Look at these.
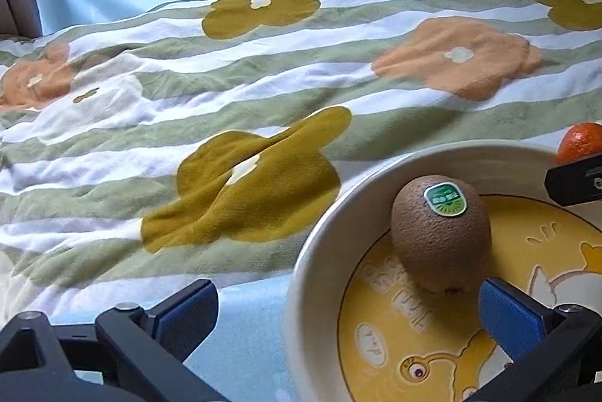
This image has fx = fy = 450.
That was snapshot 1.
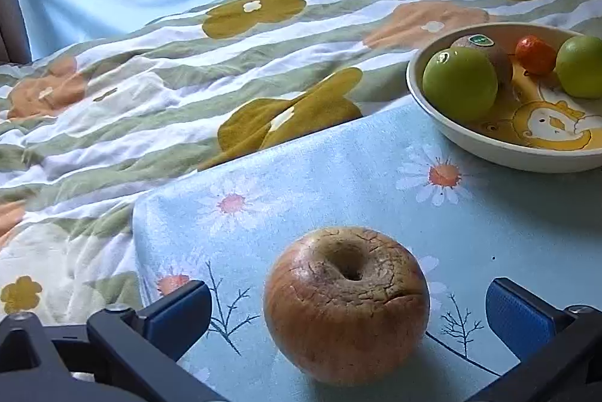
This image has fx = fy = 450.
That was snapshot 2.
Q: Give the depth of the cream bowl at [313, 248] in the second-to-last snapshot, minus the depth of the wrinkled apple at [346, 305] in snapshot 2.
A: 4.3 cm
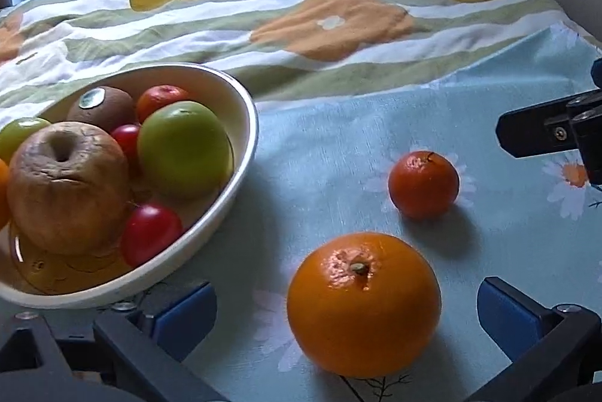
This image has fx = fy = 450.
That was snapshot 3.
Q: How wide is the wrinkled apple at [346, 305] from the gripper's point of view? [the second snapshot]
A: 6.8 cm
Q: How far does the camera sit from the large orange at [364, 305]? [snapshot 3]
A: 15.4 cm
